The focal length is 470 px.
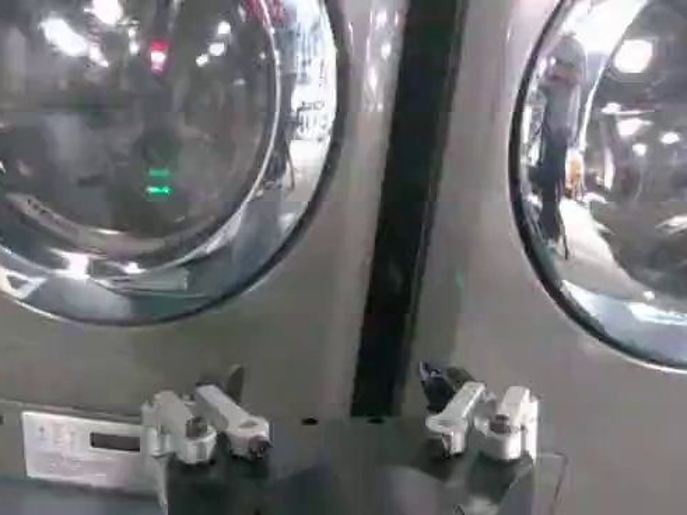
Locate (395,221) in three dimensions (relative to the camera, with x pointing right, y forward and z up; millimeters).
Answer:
(71, 661, 50)

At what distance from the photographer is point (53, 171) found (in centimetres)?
56.3

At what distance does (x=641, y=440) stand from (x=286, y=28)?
0.759 m

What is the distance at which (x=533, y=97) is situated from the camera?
0.582m

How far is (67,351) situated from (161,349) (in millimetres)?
123

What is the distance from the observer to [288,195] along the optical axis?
578mm

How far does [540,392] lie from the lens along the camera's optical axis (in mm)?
683

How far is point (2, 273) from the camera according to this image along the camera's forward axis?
0.522 meters

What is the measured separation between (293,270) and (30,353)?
0.367 metres

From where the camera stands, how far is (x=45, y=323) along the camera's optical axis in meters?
0.577

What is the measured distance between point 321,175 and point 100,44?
0.306 metres

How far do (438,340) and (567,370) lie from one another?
7.46 inches

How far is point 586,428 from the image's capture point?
70.2 cm

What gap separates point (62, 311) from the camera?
53.6 centimetres

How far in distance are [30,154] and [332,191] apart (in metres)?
0.386

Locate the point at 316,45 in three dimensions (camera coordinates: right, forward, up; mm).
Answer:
(-31, 526, 239)

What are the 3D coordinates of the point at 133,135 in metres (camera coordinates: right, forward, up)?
(-0.264, 0.565, 0.153)

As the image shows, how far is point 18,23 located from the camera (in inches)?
20.42
